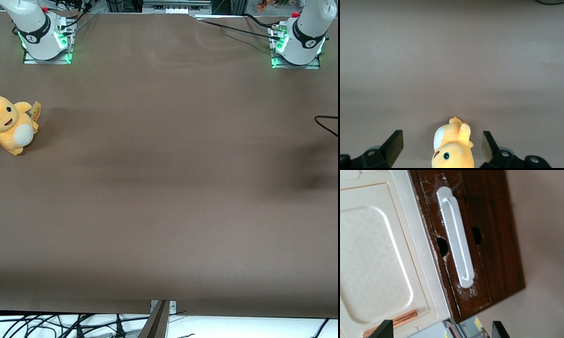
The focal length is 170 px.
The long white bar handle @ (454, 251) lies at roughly 343 mm from the camera.
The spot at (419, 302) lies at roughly 351 mm from the camera.
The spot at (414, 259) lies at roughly 338 mm from the camera.
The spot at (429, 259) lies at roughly 349 mm from the camera.
